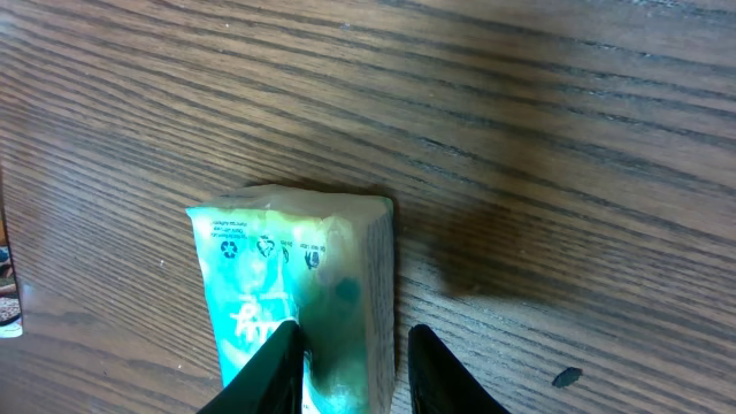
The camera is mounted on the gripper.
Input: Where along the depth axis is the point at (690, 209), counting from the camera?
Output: Roughly 8.2 cm
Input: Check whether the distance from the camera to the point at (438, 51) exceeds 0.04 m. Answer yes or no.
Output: Yes
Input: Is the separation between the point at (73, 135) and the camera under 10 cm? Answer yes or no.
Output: No
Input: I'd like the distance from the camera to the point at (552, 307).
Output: Roughly 9.8 cm
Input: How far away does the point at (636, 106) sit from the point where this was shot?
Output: Roughly 7.9 cm
